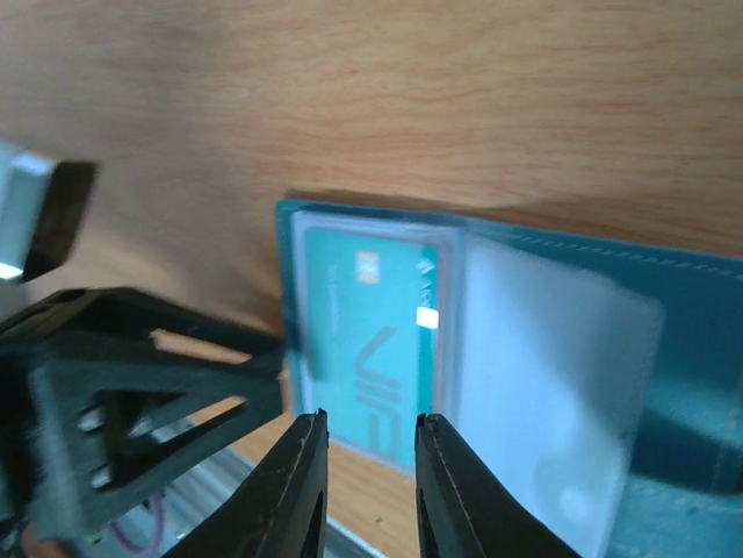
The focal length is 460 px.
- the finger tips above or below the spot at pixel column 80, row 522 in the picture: above
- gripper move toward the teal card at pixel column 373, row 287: right 0.0 inches, up 0.0 inches, forward 2.6 inches
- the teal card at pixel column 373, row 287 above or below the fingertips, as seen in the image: above
